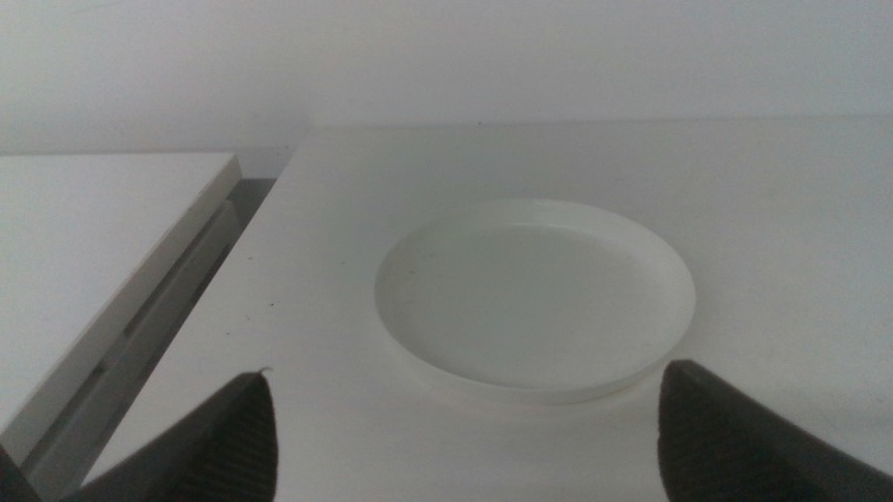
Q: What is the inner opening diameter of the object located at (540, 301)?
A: 17.7 cm
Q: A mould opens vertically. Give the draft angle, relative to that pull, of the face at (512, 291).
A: 89°
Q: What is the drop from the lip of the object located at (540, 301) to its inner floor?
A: 1.5 cm
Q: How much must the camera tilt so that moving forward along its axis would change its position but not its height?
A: 34°
